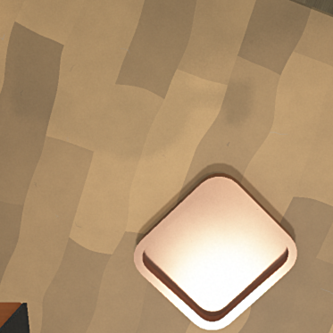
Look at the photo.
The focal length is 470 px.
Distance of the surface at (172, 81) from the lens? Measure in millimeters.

About 356 millimeters from the camera.

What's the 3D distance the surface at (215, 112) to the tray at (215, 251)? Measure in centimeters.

It comes to 11.2 centimeters.

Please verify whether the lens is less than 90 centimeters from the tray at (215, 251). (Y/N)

Y

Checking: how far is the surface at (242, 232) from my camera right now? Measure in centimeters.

It's roughly 37.1 centimeters from the lens.

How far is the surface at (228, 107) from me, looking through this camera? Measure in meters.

The depth is 0.354 meters.

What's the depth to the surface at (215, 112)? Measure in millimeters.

356 millimeters from the camera.

